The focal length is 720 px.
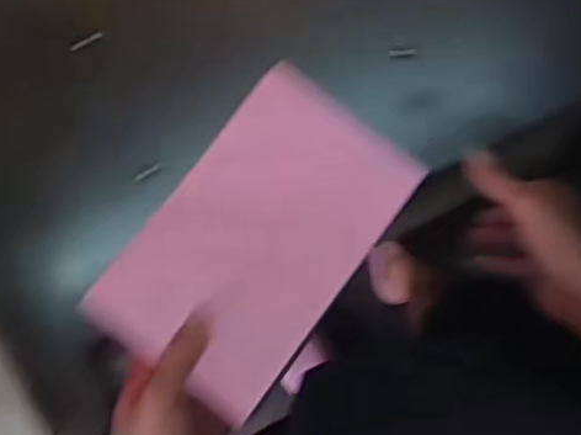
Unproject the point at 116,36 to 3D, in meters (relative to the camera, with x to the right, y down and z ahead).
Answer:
(-0.150, -0.157, 0.634)

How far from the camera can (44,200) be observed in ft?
2.034

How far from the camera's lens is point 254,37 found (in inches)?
26.68

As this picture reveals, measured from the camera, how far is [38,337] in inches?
23.89

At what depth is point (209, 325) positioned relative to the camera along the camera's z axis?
19.50 inches

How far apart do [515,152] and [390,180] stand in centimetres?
16.2

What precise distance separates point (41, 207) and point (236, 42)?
0.227m

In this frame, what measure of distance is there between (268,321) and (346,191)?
0.107 metres

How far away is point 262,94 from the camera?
1.741ft

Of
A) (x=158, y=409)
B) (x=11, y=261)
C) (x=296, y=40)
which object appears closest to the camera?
(x=158, y=409)

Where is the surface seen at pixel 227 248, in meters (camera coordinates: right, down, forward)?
(-0.044, 0.021, 0.513)

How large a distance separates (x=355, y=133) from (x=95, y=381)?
28.3 centimetres

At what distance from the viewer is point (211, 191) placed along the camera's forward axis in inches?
20.43

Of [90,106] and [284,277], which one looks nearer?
[284,277]

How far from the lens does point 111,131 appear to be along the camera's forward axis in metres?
0.646

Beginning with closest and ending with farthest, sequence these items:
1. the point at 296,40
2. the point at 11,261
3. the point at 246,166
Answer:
the point at 246,166 < the point at 11,261 < the point at 296,40

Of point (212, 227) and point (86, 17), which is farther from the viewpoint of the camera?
point (86, 17)

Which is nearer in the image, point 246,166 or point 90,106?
point 246,166

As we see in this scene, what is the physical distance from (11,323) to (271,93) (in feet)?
0.912

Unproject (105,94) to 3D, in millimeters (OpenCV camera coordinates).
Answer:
(-161, -108, 641)

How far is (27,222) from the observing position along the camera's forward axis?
2.007 ft

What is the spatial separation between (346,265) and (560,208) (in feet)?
0.610

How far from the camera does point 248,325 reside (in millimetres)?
497
